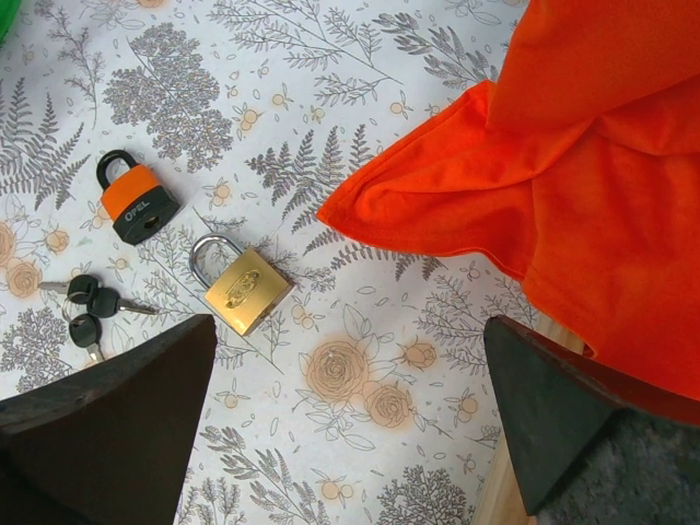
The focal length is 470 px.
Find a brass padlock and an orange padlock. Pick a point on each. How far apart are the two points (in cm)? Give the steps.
Brass padlock: pixel (249, 289), depth ≈ 31.7 cm
Orange padlock: pixel (140, 205), depth ≈ 32.8 cm
Difference across the image ≈ 9.8 cm
Depth difference = 32.8 − 31.7 = 1.1 cm
Distance = √(difference across the image² + depth difference²) = √(9.8² + 1.1²) = 9.9 cm
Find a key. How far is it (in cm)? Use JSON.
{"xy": [107, 303], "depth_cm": 34.3}
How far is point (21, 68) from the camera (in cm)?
38.6
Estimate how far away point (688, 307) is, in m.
0.28
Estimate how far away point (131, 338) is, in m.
0.34
